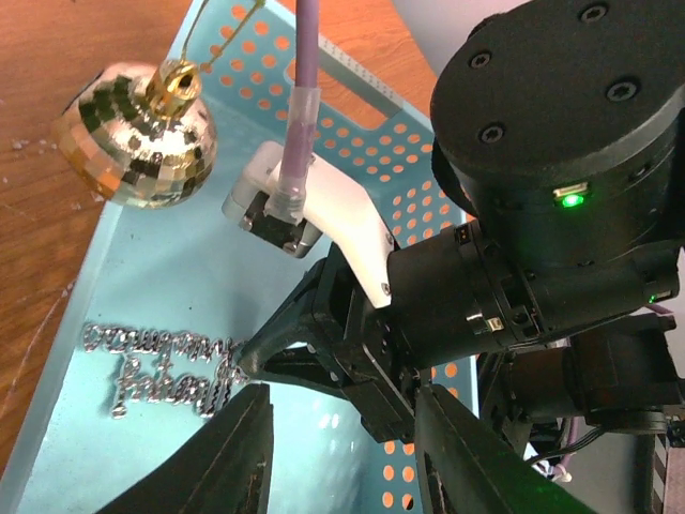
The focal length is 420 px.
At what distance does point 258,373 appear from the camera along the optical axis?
0.763 feet

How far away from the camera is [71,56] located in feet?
0.790

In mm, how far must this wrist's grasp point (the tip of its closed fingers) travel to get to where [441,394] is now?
23

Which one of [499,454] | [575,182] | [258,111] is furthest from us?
[258,111]

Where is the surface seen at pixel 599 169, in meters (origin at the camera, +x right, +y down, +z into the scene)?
(0.057, -0.019, 0.090)

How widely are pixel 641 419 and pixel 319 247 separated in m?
0.271

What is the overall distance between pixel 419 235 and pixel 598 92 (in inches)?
9.55

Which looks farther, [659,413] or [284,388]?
[659,413]

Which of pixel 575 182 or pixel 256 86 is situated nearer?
pixel 575 182

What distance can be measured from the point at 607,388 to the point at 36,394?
0.359 metres

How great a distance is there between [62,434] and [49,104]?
0.559ft

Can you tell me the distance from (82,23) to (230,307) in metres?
0.196

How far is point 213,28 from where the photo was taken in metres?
0.248

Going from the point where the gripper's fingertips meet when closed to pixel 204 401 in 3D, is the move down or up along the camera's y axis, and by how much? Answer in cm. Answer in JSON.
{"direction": "down", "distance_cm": 4.3}

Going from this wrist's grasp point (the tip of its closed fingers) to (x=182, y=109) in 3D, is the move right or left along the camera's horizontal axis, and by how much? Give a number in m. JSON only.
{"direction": "left", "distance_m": 0.039}

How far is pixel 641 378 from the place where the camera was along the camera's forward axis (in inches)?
11.96

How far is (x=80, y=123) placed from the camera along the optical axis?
3.80 inches

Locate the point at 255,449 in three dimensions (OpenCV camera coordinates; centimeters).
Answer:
(-1.5, 3.4, 7.5)

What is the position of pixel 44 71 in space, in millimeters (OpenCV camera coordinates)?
(-163, -103, 229)

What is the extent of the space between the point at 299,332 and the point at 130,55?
0.216 metres

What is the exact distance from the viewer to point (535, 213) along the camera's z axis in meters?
0.108

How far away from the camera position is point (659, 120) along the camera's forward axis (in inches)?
3.32

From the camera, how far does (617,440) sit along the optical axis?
1.767 ft

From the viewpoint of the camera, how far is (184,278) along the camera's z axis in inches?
9.54

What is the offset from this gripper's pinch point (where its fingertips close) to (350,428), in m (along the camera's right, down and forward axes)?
(0.006, 0.081, 0.188)

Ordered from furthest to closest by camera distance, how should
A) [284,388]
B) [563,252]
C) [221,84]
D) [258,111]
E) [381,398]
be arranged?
[258,111] → [221,84] → [284,388] → [381,398] → [563,252]

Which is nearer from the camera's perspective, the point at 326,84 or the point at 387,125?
the point at 387,125
